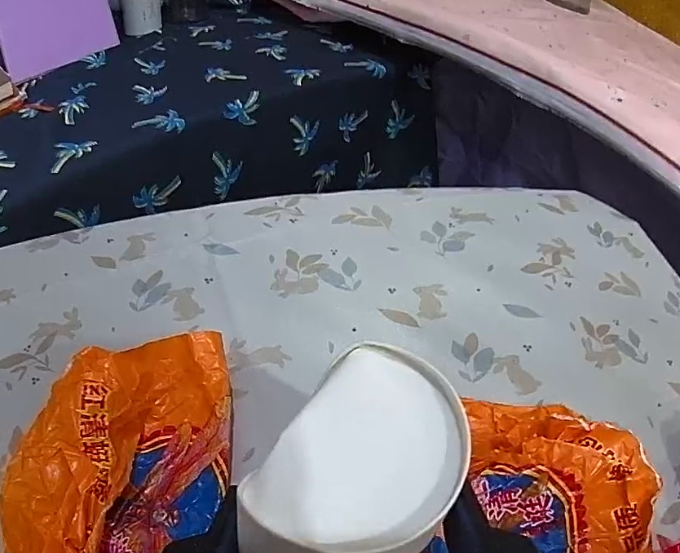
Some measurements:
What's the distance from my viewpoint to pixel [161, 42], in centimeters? roughly 61.9cm
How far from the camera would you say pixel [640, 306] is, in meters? roughly 0.265m
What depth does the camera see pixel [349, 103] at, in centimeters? roughly 57.9cm
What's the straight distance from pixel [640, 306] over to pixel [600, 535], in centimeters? roughly 16.9cm
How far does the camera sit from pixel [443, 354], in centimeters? roughly 22.5cm
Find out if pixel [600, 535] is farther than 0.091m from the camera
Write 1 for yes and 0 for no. 1
